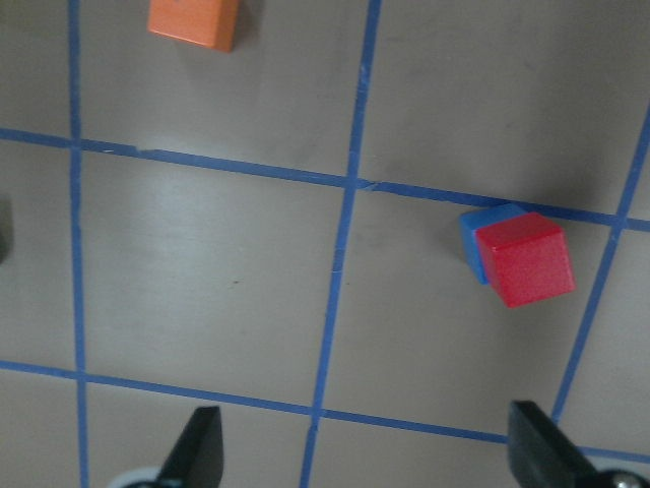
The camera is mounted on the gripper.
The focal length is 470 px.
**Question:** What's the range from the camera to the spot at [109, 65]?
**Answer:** Around 398 mm

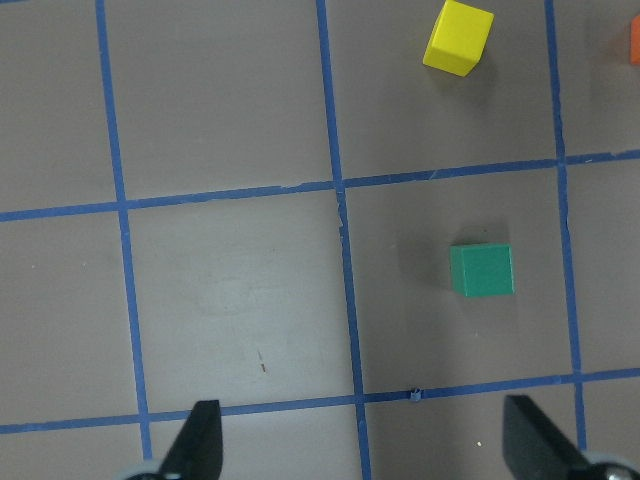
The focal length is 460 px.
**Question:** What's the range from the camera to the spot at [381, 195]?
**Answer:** Around 504 mm

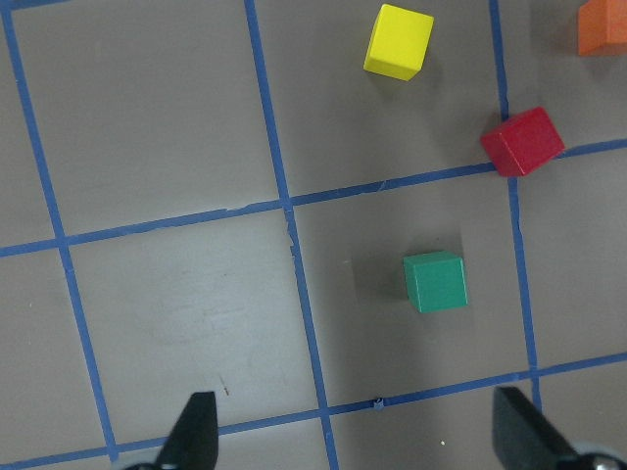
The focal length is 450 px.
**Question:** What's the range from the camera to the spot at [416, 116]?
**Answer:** Around 472 mm

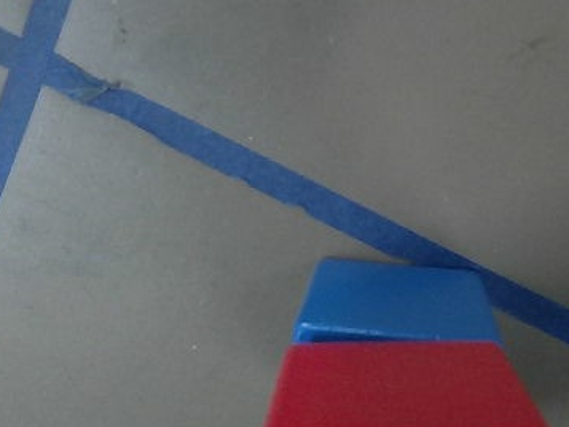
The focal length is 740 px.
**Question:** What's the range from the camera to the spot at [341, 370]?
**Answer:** Around 154 mm

